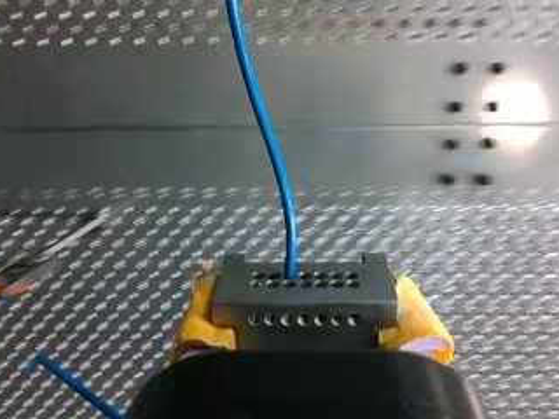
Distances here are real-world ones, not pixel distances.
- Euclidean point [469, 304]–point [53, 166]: 39cm.
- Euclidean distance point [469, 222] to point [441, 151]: 7cm.
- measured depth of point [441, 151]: 44cm.
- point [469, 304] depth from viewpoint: 47cm.
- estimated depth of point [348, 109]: 44cm.
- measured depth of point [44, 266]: 35cm.
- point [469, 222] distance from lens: 46cm.
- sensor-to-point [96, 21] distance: 43cm.
